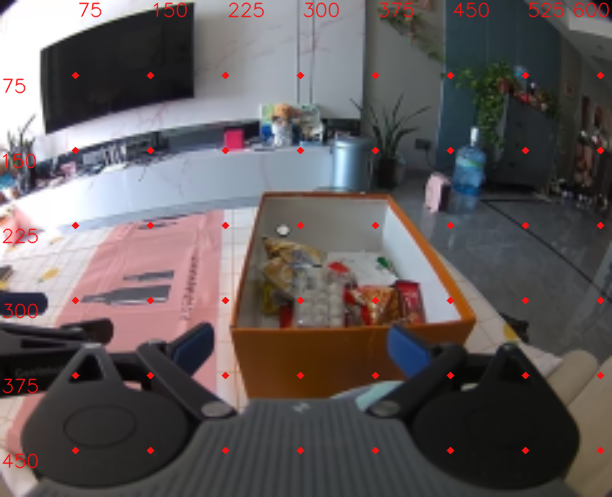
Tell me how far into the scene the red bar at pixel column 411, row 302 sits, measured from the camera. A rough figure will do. Approx. 312 mm
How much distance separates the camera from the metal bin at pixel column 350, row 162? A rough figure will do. Approx. 1640 mm
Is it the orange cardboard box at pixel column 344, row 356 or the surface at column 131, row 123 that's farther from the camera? The surface at column 131, row 123
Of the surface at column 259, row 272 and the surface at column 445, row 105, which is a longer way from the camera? The surface at column 445, row 105
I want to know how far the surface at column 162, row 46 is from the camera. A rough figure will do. Approx. 1251 mm
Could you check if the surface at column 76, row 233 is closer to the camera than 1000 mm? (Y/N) Y
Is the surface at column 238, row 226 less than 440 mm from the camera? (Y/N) N
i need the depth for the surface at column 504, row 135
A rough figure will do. Approx. 1897 mm
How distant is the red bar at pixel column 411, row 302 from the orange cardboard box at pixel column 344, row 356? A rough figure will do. Approx. 128 mm
